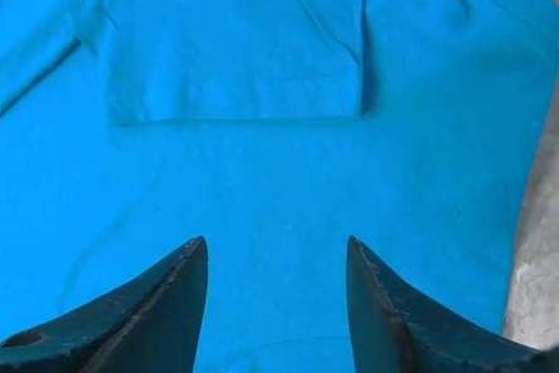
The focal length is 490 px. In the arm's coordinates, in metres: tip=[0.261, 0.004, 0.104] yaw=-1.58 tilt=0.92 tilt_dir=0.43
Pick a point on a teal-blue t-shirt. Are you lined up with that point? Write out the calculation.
Teal-blue t-shirt: pixel (275, 74)
Going straight down, the gripper lands at: (379, 219)
Offset right in the image: about -0.054 m
Offset up in the image: about 0.070 m
Image right, in the arm's axes = (cos(yaw), sin(yaw)) = (cos(-1.58), sin(-1.58)) = (-0.009, -1.000)
Image up, in the arm's axes = (-sin(yaw), cos(yaw)) = (1.000, -0.009)
Move = offset right * image right + offset up * image up = -0.054 * (-0.009, -1.000) + 0.070 * (1.000, -0.009) = (0.070, 0.053) m
Goal = tip + move = (0.261, 0.004) + (0.070, 0.053) = (0.331, 0.057) m
Distance to move = sqrt(0.070^2 + 0.053^2) = 0.088 m
Lined up (within 0.02 m)? 0.088 >= 0.02, so no
